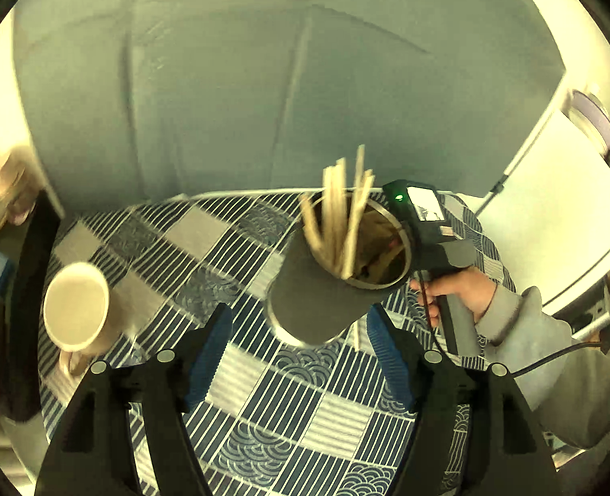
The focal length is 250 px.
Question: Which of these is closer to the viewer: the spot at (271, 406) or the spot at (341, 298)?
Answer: The spot at (341, 298) sits closer.

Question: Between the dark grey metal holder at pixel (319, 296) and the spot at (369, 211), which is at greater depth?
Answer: I think the spot at (369, 211).

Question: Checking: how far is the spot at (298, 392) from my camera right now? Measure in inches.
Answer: I'd estimate 10.3 inches.

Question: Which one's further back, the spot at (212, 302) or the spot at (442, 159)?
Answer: That would be the spot at (442, 159).

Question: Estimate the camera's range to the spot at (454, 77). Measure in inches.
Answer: Somewhere near 11.6 inches.

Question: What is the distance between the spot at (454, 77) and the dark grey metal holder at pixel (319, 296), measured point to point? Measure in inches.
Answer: About 16.8 inches.

